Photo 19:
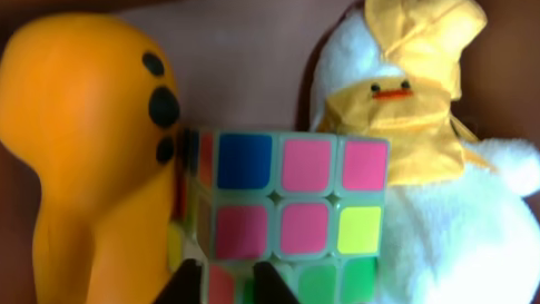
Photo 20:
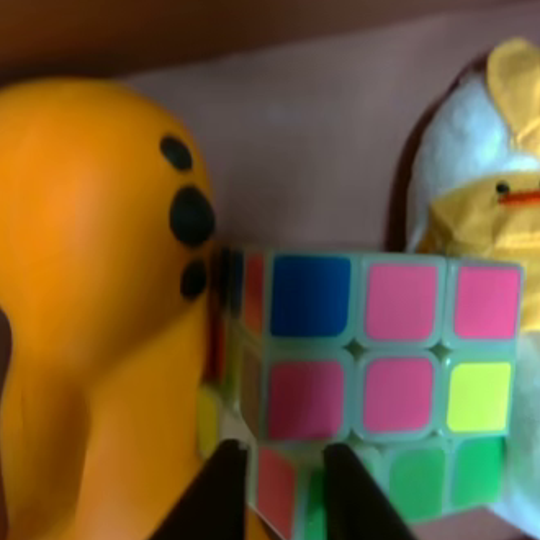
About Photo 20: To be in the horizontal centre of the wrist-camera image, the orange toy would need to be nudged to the right.
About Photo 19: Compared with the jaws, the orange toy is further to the left in the image.
